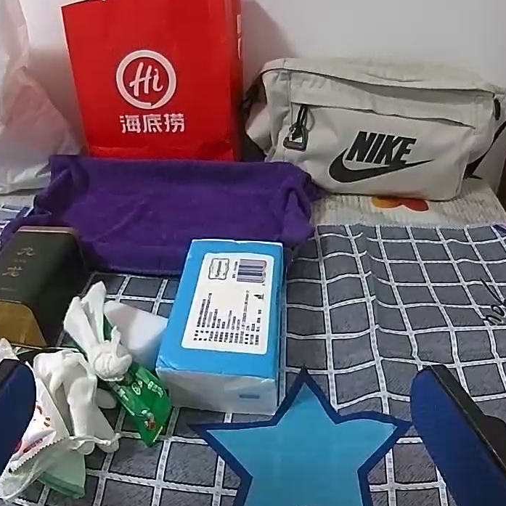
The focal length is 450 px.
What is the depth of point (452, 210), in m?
0.577
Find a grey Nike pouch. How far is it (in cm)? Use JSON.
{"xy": [368, 128], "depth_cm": 55.5}
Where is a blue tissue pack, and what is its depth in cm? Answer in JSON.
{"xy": [219, 357], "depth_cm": 32.2}
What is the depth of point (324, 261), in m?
0.490
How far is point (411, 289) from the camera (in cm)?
44.8
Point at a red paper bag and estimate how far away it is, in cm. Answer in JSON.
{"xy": [154, 59], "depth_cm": 56.0}
